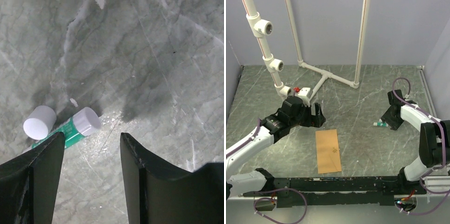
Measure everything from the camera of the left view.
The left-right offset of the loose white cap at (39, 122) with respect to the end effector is 3.9 cm left.
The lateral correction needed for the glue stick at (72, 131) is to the left.
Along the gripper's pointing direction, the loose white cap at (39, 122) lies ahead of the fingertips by 0.7 cm.
